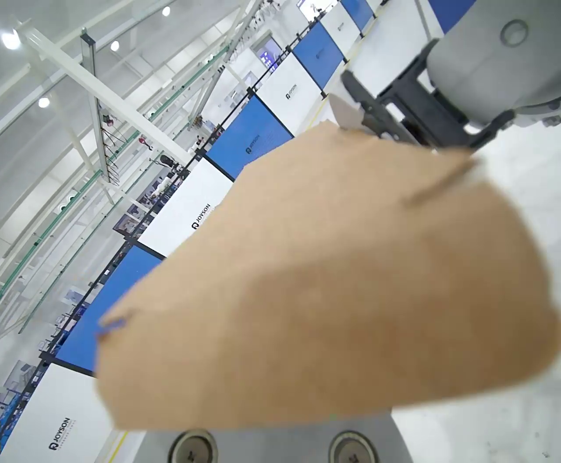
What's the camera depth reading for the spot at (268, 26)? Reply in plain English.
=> Somewhere near 563 centimetres.
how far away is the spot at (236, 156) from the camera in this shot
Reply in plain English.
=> About 308 centimetres.
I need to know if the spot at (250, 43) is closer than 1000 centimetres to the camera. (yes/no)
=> Yes
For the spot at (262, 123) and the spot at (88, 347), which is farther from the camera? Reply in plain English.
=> The spot at (262, 123) is deeper.
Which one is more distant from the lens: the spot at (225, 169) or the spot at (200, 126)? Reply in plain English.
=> I'd go with the spot at (200, 126).
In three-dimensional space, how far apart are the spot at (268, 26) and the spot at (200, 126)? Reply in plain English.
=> Best guess: 341 centimetres.
